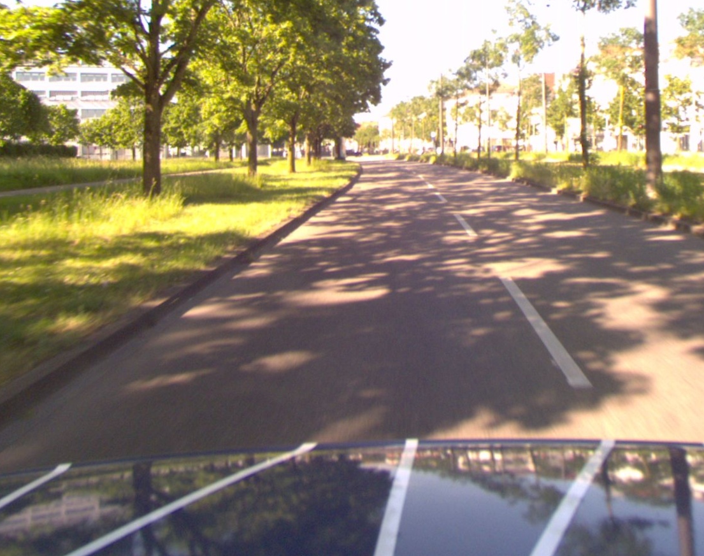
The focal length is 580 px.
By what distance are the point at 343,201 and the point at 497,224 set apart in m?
7.10

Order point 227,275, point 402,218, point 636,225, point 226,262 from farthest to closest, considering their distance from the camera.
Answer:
point 402,218 > point 636,225 > point 226,262 > point 227,275

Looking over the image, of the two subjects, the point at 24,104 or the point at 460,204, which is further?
the point at 24,104

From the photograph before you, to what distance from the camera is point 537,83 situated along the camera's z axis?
164 ft

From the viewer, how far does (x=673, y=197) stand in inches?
428

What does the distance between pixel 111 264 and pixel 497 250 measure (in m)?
5.41

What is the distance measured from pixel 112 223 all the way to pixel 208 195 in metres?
4.86

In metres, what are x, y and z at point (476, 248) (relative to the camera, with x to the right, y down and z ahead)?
(2.01, -0.46, 9.06)

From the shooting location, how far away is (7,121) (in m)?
51.5

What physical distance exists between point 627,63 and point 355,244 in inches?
1254

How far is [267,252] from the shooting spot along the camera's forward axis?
9.72m

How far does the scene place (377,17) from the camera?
3075 centimetres

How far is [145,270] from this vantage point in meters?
7.83

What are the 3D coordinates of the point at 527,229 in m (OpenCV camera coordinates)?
(3.35, -0.88, 10.61)

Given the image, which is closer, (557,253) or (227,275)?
(227,275)

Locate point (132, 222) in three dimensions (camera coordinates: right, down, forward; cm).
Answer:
(-402, -110, 1143)

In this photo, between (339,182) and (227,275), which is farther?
(339,182)

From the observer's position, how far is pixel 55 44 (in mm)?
9462

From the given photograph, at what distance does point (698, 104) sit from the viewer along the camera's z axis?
179 feet

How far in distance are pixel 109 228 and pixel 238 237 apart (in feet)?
7.05

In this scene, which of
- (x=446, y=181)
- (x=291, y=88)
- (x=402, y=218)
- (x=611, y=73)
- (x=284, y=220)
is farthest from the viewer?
(x=611, y=73)

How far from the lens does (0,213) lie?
1412cm

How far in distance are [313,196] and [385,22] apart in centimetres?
1905
